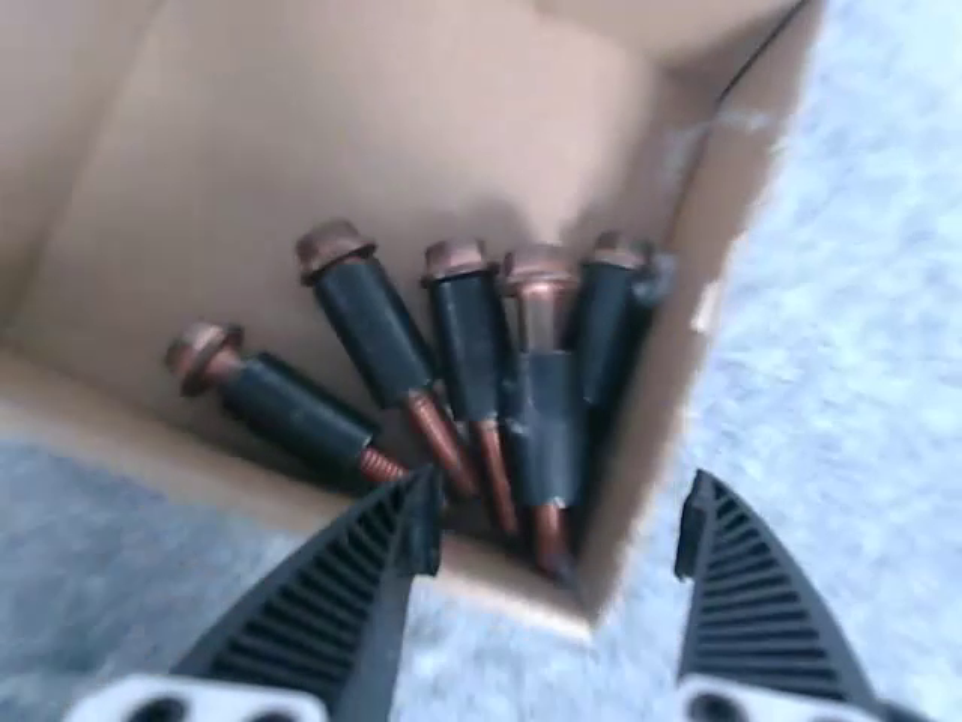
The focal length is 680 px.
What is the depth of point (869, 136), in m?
0.198
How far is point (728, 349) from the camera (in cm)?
18.9
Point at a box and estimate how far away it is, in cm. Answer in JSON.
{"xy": [182, 136], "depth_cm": 17.6}
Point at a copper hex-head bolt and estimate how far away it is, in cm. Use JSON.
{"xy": [363, 304], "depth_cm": 16.2}
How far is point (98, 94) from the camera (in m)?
0.165
